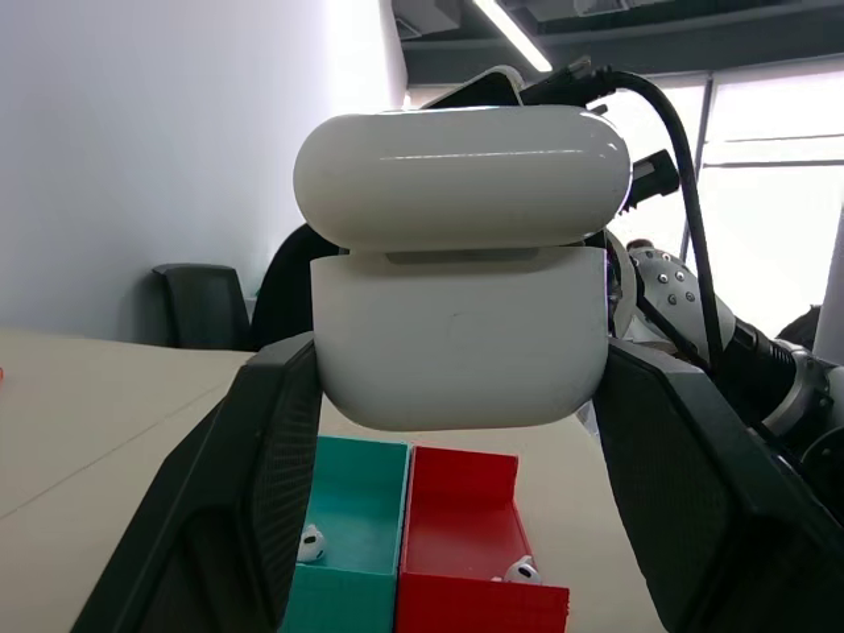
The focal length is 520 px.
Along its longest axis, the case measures 4.9 cm.
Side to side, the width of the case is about 2.9 cm.
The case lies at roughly 8.7 cm from the camera.
